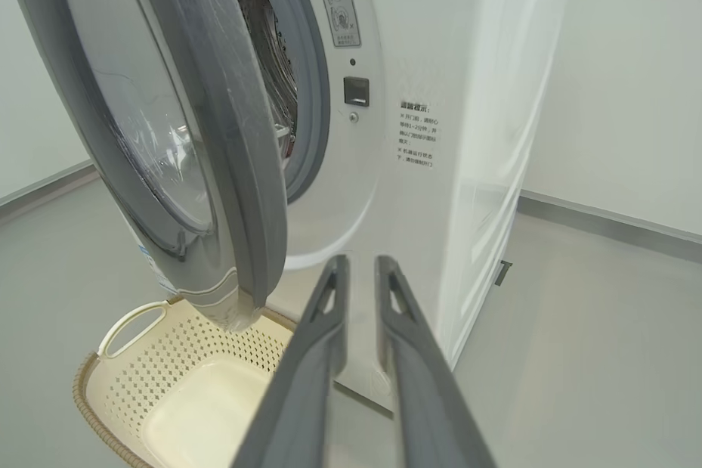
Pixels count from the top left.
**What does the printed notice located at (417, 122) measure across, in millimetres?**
29 millimetres.

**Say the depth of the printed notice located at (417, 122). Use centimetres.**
27.1 centimetres.

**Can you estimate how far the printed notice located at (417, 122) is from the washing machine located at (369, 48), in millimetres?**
63 millimetres.

